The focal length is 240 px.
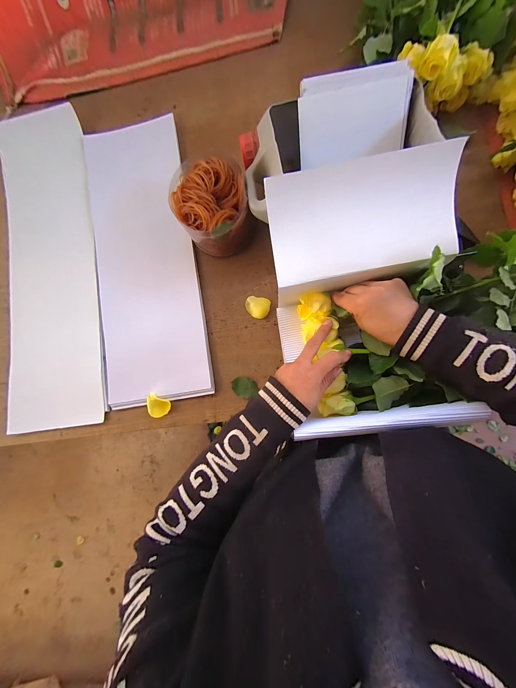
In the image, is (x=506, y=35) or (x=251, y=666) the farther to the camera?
(x=506, y=35)

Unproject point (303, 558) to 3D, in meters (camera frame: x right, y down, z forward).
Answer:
(0.031, 0.147, 0.165)

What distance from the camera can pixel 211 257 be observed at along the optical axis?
0.489 metres

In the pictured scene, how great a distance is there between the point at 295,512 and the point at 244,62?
2.695 feet

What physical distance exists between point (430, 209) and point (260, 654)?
417mm

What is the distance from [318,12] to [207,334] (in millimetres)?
685

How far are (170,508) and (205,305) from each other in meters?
0.338

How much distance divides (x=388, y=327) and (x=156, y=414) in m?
0.417

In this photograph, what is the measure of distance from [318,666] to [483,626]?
0.084 m

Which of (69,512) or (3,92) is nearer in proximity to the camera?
(3,92)

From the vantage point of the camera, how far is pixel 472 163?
45.2 cm

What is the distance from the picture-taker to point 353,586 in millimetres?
174

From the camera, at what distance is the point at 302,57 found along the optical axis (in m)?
0.507

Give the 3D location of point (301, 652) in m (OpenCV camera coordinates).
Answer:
(0.024, 0.168, 0.131)

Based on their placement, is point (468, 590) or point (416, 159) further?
point (416, 159)

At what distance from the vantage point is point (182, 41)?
53.5 centimetres

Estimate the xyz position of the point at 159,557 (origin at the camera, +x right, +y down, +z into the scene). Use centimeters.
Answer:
(-10.0, 21.6, 24.4)

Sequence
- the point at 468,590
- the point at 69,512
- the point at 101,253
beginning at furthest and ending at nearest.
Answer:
the point at 69,512 → the point at 101,253 → the point at 468,590

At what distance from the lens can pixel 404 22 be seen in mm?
412

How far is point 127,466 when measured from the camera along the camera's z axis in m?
1.372

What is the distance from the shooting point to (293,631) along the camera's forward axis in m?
0.140

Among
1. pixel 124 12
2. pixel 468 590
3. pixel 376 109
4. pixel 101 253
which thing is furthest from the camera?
pixel 124 12

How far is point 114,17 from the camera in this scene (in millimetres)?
567
